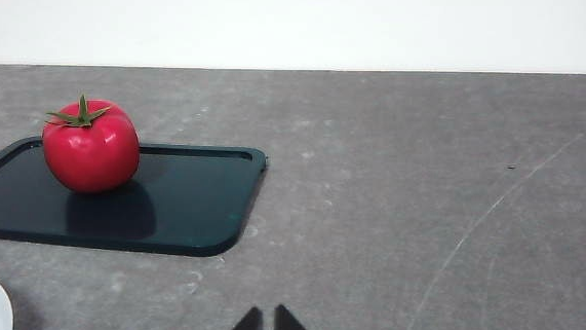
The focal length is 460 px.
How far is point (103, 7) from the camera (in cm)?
69.4
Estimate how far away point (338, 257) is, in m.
0.328
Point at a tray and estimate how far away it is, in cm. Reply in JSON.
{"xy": [186, 202], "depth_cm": 39.0}
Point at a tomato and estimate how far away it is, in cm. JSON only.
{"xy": [89, 147], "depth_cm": 36.7}
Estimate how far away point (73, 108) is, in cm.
39.5
